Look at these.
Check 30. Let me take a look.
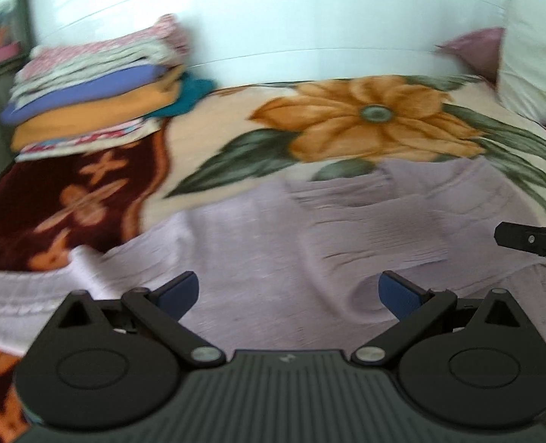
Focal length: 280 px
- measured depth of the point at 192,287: 5 inches
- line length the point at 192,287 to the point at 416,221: 9 inches
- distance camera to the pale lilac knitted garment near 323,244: 11 inches
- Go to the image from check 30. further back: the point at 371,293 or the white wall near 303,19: The white wall near 303,19
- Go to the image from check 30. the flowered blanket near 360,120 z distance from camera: 21 inches
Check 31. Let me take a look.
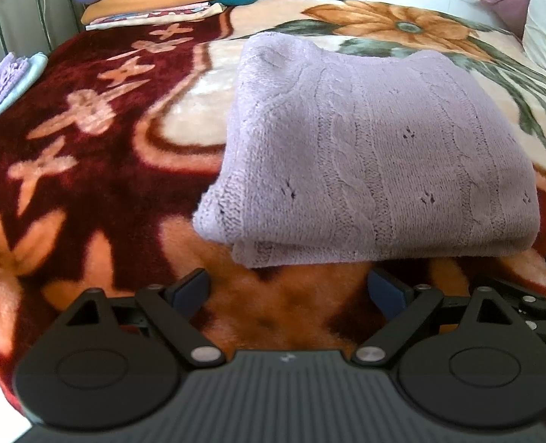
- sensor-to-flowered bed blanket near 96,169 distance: 8 inches
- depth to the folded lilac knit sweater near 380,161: 6 inches
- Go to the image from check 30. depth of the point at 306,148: 19 inches
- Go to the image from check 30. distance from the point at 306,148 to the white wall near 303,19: 19 inches
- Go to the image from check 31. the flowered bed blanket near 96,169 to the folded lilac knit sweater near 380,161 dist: 9 inches
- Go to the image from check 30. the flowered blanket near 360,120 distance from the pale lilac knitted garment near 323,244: 15 inches
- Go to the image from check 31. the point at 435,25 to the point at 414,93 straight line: 25 inches
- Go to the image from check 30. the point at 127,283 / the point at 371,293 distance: 9 inches
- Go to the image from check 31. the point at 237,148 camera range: 5 inches
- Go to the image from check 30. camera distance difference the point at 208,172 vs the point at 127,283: 7 inches
